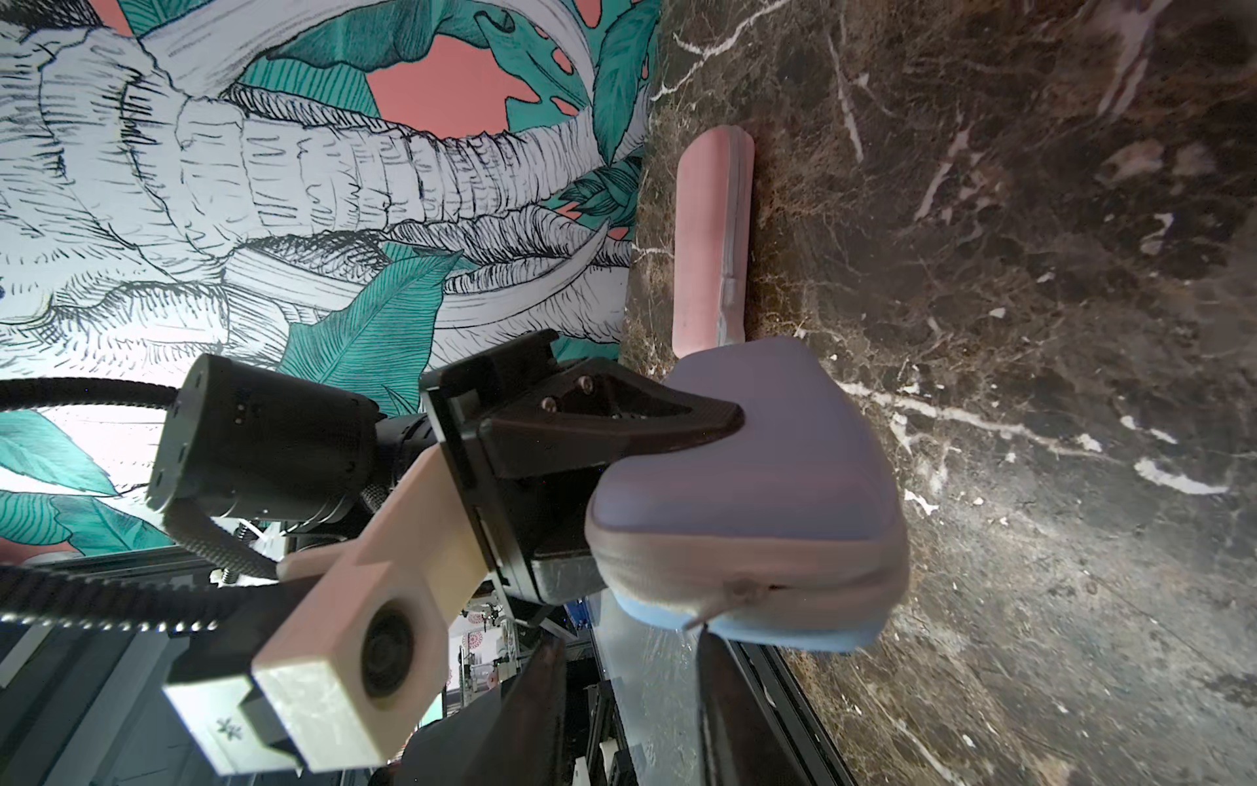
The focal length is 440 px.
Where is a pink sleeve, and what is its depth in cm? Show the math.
Location: (708, 238)
Edge pixels: (674, 240), (748, 244)
Apparent span = √((748 − 674)² + (244 − 240)²) = 74 px
True span ≈ 6.4 cm
Distance from the camera = focal length × true span / apparent span = 440 × 6.4 / 74 = 38.1 cm
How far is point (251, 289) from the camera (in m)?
0.533
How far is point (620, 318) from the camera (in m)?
0.717
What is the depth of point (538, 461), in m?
0.145
